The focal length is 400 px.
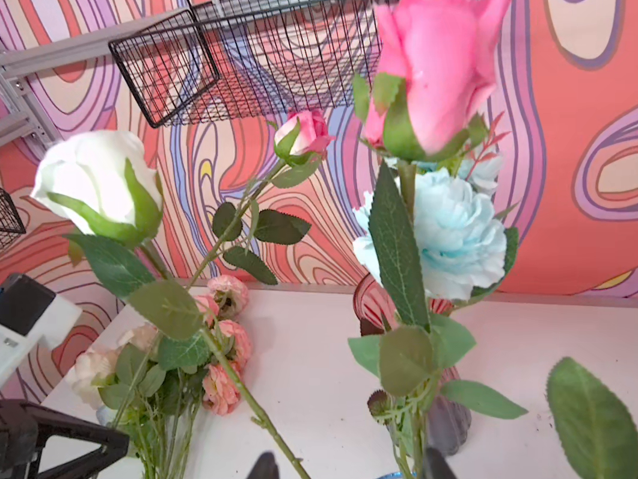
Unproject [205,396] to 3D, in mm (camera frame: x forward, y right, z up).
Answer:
(599, -163, -215)

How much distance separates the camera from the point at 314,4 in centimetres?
51.6

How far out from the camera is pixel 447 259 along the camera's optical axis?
0.583 feet

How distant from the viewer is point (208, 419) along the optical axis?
1.985ft

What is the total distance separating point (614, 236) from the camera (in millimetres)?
536

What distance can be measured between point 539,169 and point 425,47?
469mm

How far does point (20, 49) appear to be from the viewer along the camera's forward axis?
71.7 centimetres

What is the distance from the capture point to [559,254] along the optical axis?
58.0cm

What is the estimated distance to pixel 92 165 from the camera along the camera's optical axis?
207 mm

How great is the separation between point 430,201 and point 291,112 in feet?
1.560

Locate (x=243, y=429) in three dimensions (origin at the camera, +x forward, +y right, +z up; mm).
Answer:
(575, -104, -251)

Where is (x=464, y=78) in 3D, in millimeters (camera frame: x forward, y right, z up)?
(138, 51, 52)

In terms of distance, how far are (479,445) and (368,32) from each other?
0.493 metres

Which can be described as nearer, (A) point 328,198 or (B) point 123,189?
(B) point 123,189

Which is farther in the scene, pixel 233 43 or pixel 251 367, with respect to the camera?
pixel 251 367

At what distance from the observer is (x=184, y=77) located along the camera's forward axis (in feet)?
2.121

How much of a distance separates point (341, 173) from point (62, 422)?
0.468m

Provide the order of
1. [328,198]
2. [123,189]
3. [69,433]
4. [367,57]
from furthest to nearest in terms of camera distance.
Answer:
[328,198]
[367,57]
[69,433]
[123,189]

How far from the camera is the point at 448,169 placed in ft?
0.634

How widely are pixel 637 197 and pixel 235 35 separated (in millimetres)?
577

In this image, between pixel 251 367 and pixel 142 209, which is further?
pixel 251 367

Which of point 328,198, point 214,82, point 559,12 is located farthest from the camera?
point 328,198

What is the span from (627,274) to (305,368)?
1.613 ft
